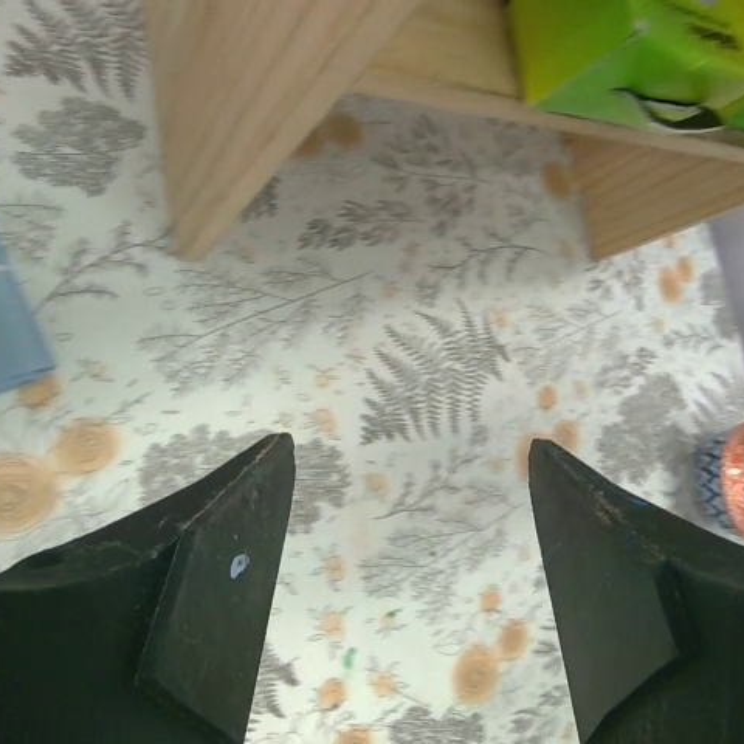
Seen from the camera, to align the gripper with the green pack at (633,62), should I move the gripper right or left? -> right
Where should a robot be, right or left of the green pack, to pull it away from the side edge of the picture it's nearest? -> left
